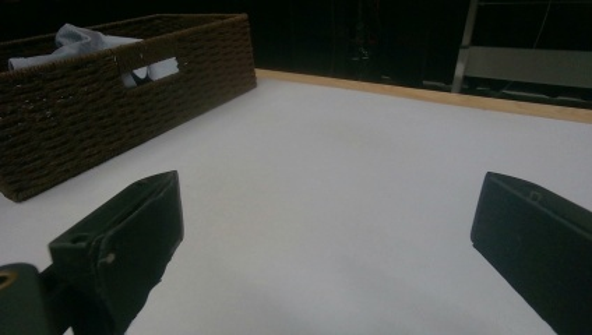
camera-to-basket near (x=105, y=105) distance - 35 cm
direct distance the basket near (x=105, y=105)–pixel (x=536, y=57) - 170 cm
true distance pixel (x=328, y=144) to pixel (x=563, y=16) - 170 cm
farther item, pixel (x=328, y=144) vs pixel (x=274, y=261) - Pixel (x=328, y=144)
depth separation pixel (x=189, y=281) to pixel (x=563, y=16) - 116 cm
viewer distance to pixel (x=277, y=317) - 19 cm
